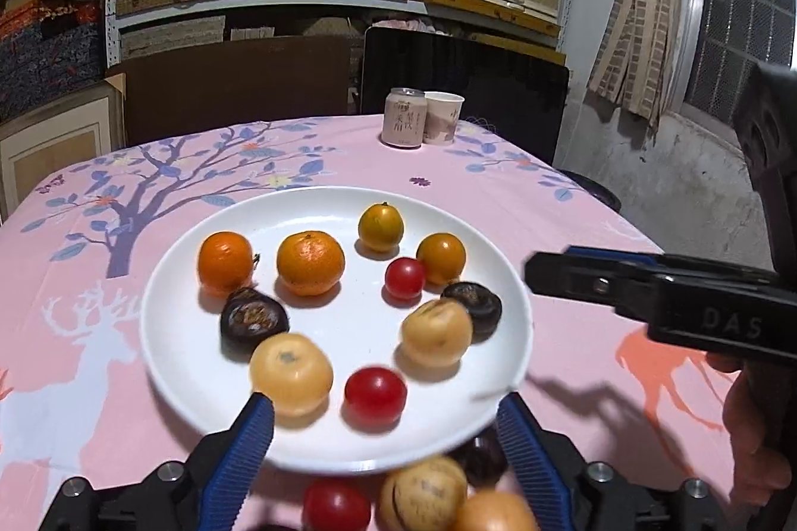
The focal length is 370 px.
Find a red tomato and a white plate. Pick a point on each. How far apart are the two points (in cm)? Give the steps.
Red tomato: at (405, 277), depth: about 25.0 cm
White plate: at (355, 328), depth: about 24.1 cm
Difference across the image: about 4.8 cm
Depth difference = 25.0 - 24.1 = 0.9 cm
Straight-line distance = sqrt(difference across the image^2 + depth difference^2) = sqrt(4.8^2 + 0.9^2) = 4.9 cm
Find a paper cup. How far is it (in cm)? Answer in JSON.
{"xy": [444, 105], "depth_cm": 51.4}
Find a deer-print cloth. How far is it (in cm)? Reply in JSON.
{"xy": [78, 275], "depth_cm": 24.6}
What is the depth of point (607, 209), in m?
0.451
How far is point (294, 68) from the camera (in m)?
1.075
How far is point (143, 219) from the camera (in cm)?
32.2
